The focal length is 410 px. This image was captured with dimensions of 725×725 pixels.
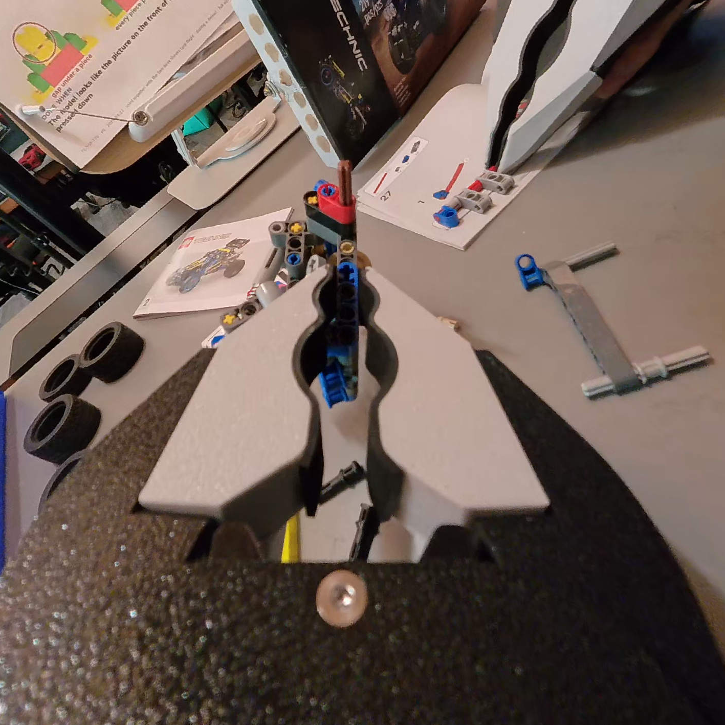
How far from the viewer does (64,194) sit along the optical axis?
1.34 m

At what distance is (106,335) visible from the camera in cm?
31.6

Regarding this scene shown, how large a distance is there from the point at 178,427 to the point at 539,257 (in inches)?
7.09

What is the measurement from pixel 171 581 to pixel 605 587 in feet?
0.18

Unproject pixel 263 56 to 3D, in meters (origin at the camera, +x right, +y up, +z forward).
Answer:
(-0.067, 0.208, 0.252)

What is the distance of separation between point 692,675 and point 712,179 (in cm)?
20.5

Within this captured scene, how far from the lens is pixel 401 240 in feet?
0.82

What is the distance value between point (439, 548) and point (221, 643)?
0.03 meters

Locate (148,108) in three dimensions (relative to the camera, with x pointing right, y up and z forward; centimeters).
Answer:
(-17.5, 20.8, 30.4)

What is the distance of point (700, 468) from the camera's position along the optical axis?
132 mm

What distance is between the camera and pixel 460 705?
4.7cm

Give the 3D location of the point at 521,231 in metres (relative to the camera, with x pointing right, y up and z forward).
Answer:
(0.081, 0.070, 0.210)

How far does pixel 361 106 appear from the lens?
29.7 centimetres

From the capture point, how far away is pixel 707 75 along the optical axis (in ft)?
0.68

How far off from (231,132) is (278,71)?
0.990 ft

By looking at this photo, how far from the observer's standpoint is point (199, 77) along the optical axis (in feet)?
1.01

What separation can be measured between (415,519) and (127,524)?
1.79 inches

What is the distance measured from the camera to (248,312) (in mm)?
142
